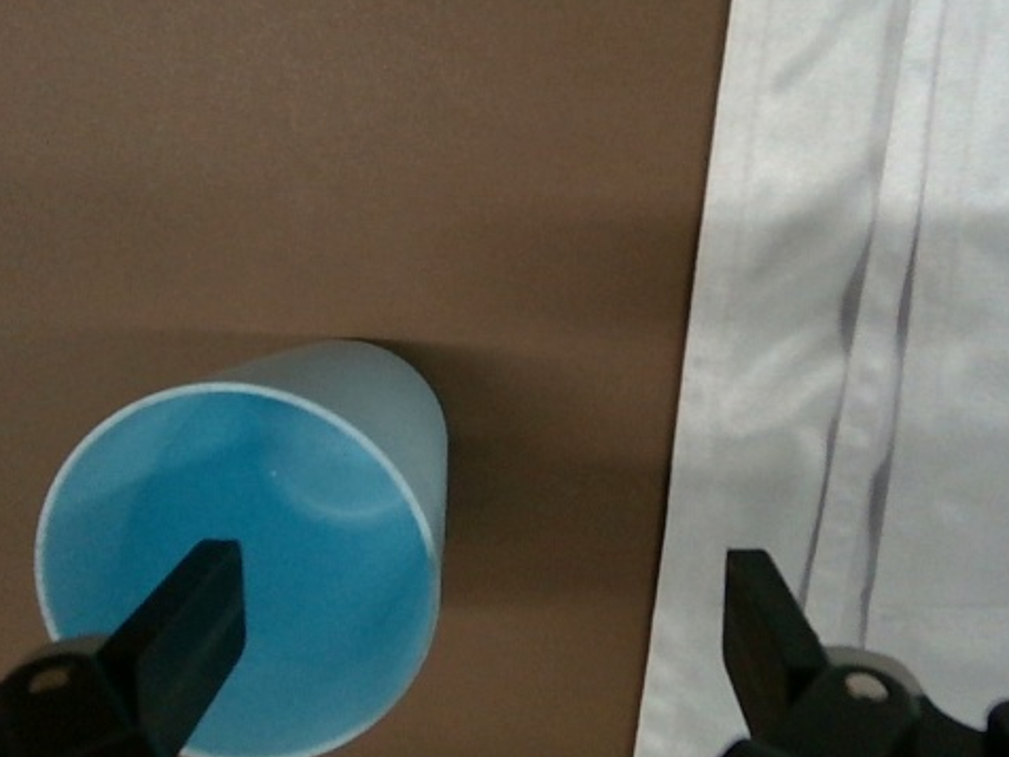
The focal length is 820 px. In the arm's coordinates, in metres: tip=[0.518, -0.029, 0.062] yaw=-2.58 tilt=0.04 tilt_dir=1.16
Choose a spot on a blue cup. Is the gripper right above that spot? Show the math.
Blue cup: pixel (306, 454)
Where the gripper would land: (507, 468)
Gap right in the picture: about -0.057 m
Gap up in the picture: about 0.004 m
Picture right, in the arm's axes = (cos(yaw), sin(yaw)) = (cos(-2.58), sin(-2.58)) = (-0.846, -0.533)
Picture up, in the arm's axes = (-sin(yaw), cos(yaw)) = (0.533, -0.846)
Move = gap right * picture right + gap up * picture up = -0.057 * (-0.846, -0.533) + 0.004 * (0.533, -0.846) = (0.050, 0.027) m
Target = tip + move = (0.518, -0.029) + (0.050, 0.027) = (0.568, -0.002) m
Distance to move = sqrt(0.050^2 + 0.027^2) = 0.057 m
Lined up (within 0.02 m)? 0.057 >= 0.02, so no
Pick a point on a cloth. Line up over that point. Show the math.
Cloth: pixel (946, 380)
Where the gripper would land: (507, 468)
Gap right in the picture: about 0.121 m
Gap up in the picture: about 0.025 m
Picture right, in the arm's axes = (cos(yaw), sin(yaw)) = (cos(-2.58), sin(-2.58)) = (-0.846, -0.533)
Picture up, in the arm's axes = (-sin(yaw), cos(yaw)) = (0.533, -0.846)
Move = gap right * picture right + gap up * picture up = 0.121 * (-0.846, -0.533) + 0.025 * (0.533, -0.846) = (-0.089, -0.086) m
Target = tip + move = (0.518, -0.029) + (-0.089, -0.086) = (0.429, -0.115) m
Distance to move = sqrt((-0.089)^2 + (-0.086)^2) = 0.124 m
Lined up already (within 0.02 m)? 0.124 >= 0.02, so no
